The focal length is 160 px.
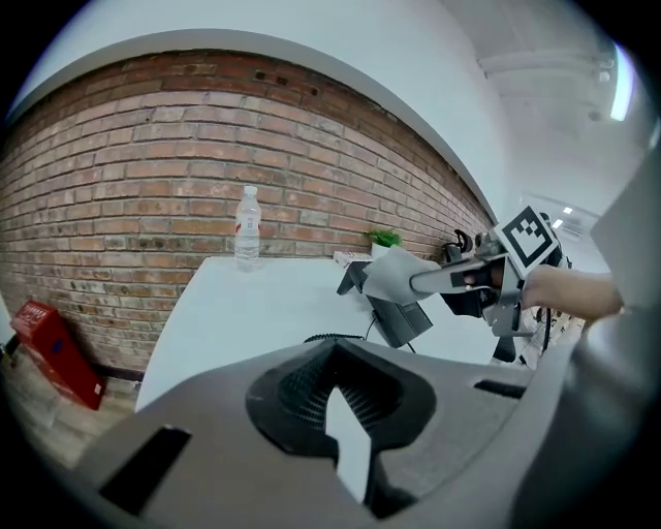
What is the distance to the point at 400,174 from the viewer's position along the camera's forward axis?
673 millimetres

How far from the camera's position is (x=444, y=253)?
116.6 cm

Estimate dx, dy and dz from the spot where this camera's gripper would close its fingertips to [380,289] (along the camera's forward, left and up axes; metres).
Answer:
(0.145, -0.074, 0.009)

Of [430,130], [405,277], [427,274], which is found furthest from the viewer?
[430,130]

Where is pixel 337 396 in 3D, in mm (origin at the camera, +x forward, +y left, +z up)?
(156, -6, -161)

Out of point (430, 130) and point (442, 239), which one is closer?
point (430, 130)

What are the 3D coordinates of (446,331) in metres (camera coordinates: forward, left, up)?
(0.306, -0.272, -0.160)

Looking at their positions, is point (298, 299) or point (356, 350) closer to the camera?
point (356, 350)

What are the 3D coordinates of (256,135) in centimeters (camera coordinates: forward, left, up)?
(38.1, 23.6, 40.2)

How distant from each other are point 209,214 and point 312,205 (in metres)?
0.35

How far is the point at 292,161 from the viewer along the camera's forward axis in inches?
18.22

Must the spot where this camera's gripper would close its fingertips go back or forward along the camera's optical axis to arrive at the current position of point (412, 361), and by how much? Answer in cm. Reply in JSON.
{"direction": "back", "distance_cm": 4.6}

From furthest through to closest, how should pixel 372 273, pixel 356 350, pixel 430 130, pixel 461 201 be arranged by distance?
pixel 461 201 → pixel 430 130 → pixel 372 273 → pixel 356 350

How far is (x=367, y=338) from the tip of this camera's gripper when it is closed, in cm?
17.9

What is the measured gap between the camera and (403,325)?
259 mm

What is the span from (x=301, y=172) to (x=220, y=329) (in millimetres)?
510

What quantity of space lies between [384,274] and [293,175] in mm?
451

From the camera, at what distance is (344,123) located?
1.562ft

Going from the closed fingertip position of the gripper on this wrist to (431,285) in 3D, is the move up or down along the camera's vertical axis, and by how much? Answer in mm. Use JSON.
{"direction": "up", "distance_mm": 23}

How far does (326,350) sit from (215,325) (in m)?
0.23

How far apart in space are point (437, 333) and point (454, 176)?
1.21 metres

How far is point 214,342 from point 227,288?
16.0 centimetres

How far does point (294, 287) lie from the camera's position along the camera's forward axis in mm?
392

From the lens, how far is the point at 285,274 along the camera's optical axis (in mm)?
451

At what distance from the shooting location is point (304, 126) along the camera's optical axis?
0.43m

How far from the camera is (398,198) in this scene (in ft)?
2.37

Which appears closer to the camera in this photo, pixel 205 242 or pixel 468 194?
pixel 205 242
